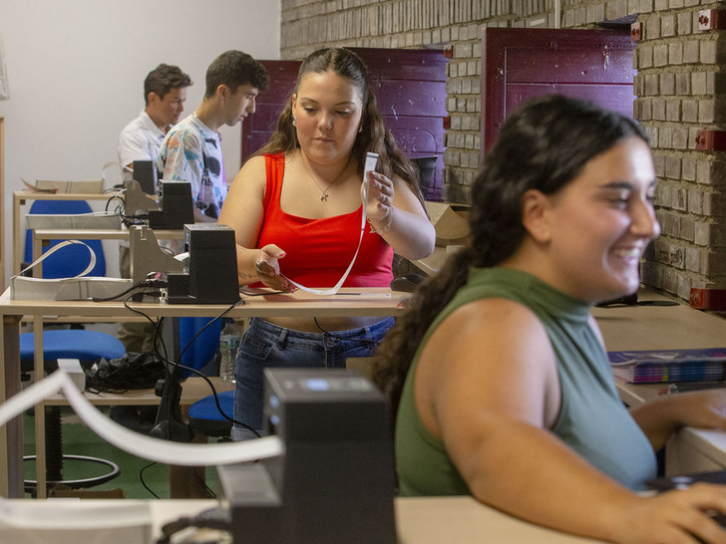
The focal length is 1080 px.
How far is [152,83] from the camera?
20.7 ft

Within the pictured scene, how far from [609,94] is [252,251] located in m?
1.90

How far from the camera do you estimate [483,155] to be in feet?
13.5

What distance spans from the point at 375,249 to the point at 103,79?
19.8 ft

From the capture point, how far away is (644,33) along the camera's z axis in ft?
11.8

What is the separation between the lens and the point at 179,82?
20.6 ft

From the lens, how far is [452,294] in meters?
1.61

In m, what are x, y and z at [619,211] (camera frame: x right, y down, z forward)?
(0.34, -0.08, 1.44)

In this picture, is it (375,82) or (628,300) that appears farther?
(375,82)

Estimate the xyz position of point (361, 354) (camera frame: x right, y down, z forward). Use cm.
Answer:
(0, 22, 286)

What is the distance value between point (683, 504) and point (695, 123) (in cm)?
225

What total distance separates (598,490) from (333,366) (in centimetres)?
155

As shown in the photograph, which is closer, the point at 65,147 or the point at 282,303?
the point at 282,303

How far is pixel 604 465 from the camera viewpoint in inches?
58.2

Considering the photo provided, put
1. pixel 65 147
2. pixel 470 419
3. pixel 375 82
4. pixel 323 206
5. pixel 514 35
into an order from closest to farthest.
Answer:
pixel 470 419
pixel 323 206
pixel 514 35
pixel 375 82
pixel 65 147

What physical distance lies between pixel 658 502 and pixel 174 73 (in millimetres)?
5415

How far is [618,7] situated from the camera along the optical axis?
3.78 m

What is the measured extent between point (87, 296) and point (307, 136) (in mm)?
790

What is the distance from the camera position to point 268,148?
3.00m

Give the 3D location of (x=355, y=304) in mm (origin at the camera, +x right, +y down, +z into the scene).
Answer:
(-20, 86, 2868)

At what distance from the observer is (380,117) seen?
299 centimetres

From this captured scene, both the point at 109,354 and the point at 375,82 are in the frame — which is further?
the point at 375,82

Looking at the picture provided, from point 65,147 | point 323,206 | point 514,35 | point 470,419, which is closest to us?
point 470,419
